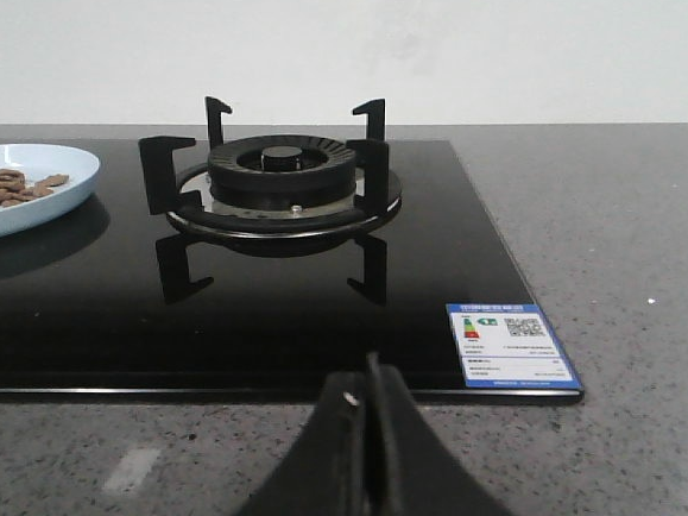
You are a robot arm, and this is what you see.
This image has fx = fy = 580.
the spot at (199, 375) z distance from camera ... 24.8 cm.
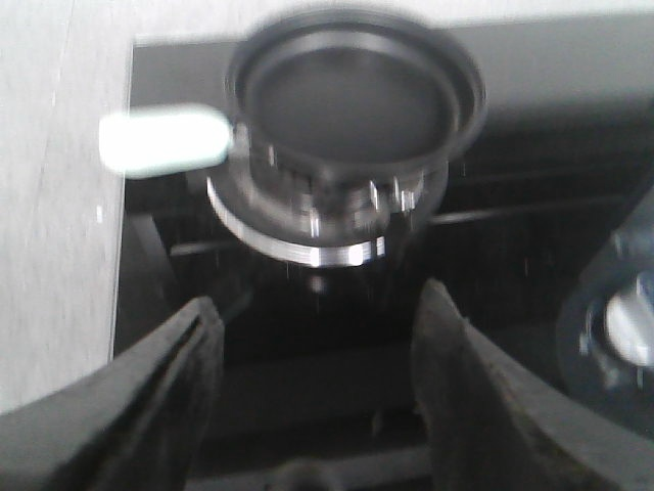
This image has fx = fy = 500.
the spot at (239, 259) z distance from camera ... 33.7 cm.
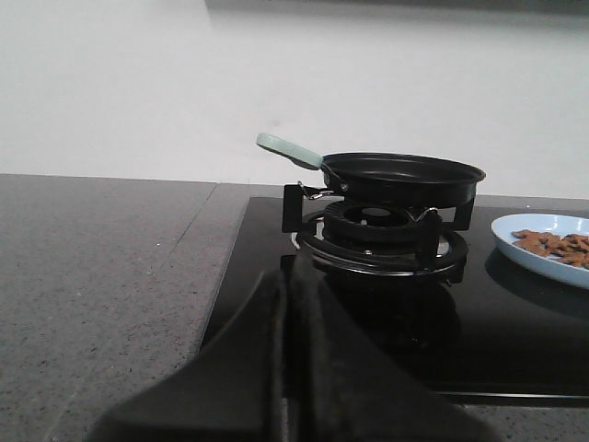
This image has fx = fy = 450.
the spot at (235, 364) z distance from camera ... 7.3 cm.
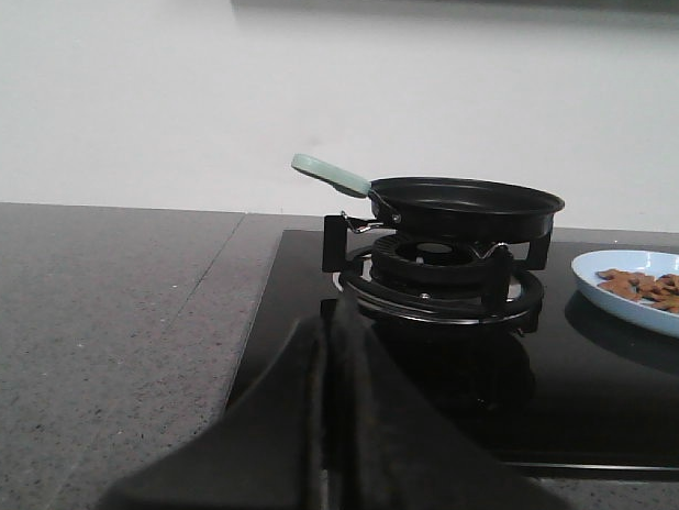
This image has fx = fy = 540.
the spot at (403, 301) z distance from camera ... 41.1 cm.
